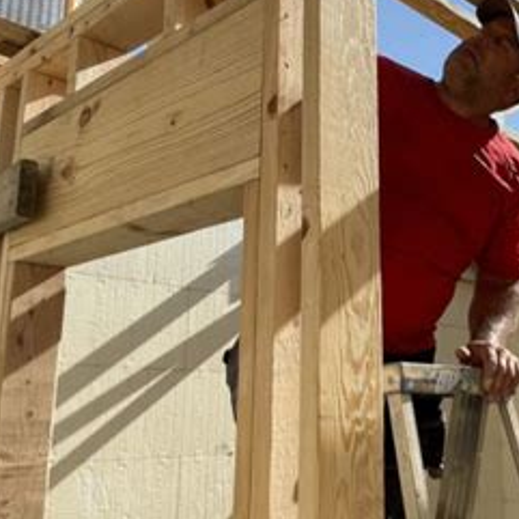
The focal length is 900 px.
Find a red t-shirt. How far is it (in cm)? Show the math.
Position in the image: (442, 205)
Opposite edges: (431, 347), (433, 82)
Span in the image = sqrt((433 - 431)^2 + (347 - 82)^2) = 265 px
True span ≈ 52.6 cm
Depth = focal length * true span / span in the image = 900 * 52.6 / 265 = 178.6 cm
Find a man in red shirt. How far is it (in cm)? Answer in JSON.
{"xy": [444, 240], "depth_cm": 178.5}
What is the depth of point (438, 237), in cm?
177.4
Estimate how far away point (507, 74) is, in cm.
173.1
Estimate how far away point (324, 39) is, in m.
1.230
